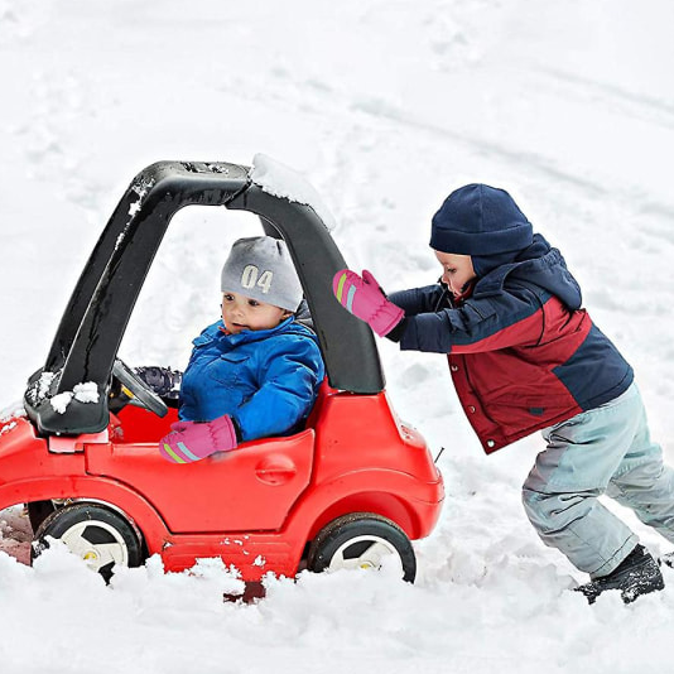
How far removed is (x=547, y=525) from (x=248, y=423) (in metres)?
0.92

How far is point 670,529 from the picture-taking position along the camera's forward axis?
6277mm

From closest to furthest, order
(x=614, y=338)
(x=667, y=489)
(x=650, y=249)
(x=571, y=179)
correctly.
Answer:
(x=667, y=489)
(x=614, y=338)
(x=650, y=249)
(x=571, y=179)

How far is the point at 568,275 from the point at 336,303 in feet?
2.23

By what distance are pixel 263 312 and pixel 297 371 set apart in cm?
33

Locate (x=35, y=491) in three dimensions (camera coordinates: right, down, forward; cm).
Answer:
(-73, 37, 527)

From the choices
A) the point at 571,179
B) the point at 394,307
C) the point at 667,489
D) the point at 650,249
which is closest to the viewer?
the point at 394,307

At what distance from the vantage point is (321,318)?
5395 millimetres

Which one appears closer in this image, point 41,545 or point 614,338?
point 41,545

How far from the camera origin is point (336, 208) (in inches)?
489

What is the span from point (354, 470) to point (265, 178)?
32.8 inches

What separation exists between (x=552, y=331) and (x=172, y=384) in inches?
60.0

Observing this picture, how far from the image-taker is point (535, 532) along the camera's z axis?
6.56 meters

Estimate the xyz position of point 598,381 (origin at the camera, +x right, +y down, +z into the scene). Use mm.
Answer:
(682, 117, 5705)

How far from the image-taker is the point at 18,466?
17.2ft

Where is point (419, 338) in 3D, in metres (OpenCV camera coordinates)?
(0.20, 0.00, 5.29)

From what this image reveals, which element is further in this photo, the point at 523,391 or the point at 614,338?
the point at 614,338

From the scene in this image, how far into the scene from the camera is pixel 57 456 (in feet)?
17.3

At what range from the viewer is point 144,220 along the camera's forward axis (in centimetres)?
505

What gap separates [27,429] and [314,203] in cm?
89

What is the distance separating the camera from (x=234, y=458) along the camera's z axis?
17.8ft

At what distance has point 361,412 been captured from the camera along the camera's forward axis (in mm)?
5534
